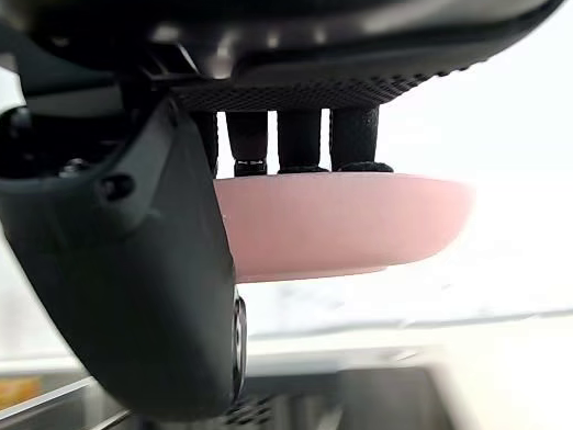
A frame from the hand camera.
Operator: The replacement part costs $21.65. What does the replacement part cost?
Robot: $21.65
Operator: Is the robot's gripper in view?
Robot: Yes, the dark gripper takes up much of the top and left of the photo.
Operator: Is the plate at 354,225 nearer than 4.4 centimetres to the camera or not?
Robot: No.
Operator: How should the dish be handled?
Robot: Grip it firmly but gently by the rim and keep it steady so it doesn't slip or hit anything.
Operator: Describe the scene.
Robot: A black robot hand with several fingers and a large thumb is at a pink dish, seen from the side. Below it, out of focus, are a pale surface and a dark grey area that may be a sink or tray. The background is very bright and mostly white.
Operator: Kindly provide the distance between the spot at 265,248 and the plate at 354,225. Use centimetres.
Robot: Around 2.3 centimetres.
